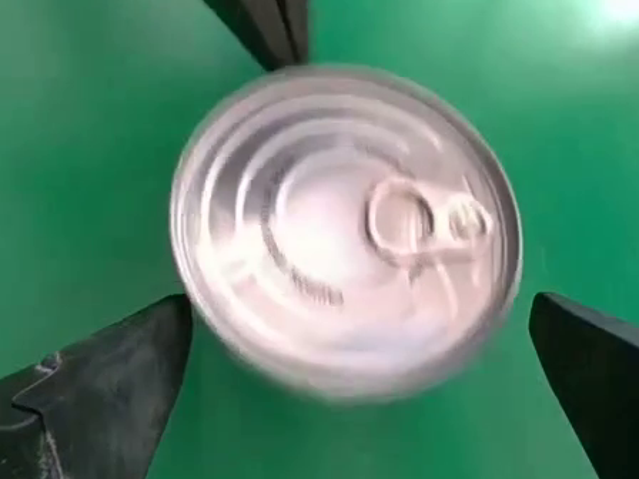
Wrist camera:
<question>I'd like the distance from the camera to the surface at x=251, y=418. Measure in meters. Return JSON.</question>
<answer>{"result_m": 0.125}</answer>
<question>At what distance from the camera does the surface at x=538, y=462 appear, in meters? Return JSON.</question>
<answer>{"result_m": 0.130}</answer>
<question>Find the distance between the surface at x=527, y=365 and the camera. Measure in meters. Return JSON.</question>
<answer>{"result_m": 0.141}</answer>
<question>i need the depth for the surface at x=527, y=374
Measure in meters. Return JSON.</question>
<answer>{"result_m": 0.140}</answer>
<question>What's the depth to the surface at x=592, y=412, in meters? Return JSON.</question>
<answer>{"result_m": 0.086}</answer>
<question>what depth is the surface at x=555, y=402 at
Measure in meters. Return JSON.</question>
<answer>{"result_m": 0.138}</answer>
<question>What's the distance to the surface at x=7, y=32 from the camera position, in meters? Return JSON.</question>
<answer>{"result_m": 0.162}</answer>
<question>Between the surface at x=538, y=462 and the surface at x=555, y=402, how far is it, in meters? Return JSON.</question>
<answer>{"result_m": 0.019}</answer>
